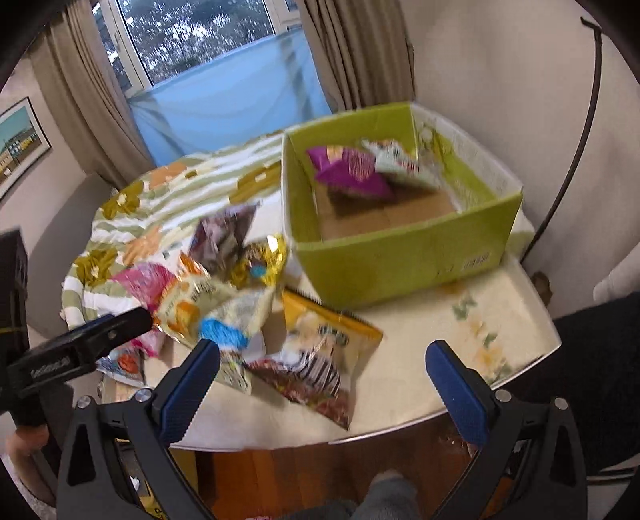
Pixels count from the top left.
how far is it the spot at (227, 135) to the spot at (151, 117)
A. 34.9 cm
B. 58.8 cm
B
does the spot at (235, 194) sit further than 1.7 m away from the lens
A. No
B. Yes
A
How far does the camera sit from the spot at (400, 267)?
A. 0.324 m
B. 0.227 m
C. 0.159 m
B
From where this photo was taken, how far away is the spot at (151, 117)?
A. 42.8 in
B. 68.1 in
A
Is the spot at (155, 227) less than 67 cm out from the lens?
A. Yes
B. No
B
